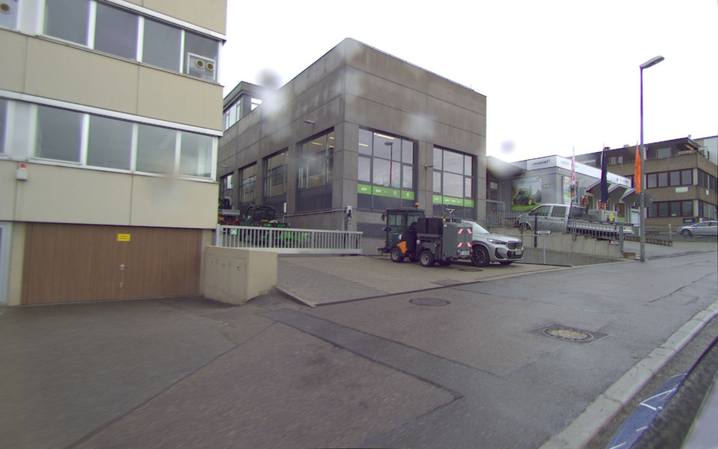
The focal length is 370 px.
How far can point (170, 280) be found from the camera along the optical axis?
1173 cm

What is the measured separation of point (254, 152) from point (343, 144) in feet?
34.5

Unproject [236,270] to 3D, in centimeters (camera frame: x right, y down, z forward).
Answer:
(-273, 112, 859)

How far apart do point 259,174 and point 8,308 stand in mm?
15189

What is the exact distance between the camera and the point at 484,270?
11.4 m

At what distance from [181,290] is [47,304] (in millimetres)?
3313

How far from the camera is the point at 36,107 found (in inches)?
392

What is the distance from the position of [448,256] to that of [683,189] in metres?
42.7

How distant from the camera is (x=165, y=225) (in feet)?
38.1

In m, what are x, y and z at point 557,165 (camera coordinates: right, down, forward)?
(15.35, -3.95, 28.07)

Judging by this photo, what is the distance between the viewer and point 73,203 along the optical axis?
10.3 m

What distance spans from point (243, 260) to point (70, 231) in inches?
230

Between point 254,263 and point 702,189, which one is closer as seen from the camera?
point 254,263

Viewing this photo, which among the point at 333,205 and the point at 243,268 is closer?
the point at 243,268

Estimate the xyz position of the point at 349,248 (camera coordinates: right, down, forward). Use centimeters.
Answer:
(-22, 112, 1525)

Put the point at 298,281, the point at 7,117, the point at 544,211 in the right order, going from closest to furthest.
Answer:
the point at 298,281
the point at 7,117
the point at 544,211

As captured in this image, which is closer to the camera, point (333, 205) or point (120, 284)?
point (120, 284)

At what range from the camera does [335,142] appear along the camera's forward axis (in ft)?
52.9

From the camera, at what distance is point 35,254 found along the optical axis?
9872 mm

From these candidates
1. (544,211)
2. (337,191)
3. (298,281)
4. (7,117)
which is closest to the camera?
(298,281)

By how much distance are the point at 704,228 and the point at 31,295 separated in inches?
1808

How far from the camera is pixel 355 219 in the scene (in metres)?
15.8

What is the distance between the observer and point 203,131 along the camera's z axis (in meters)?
12.3
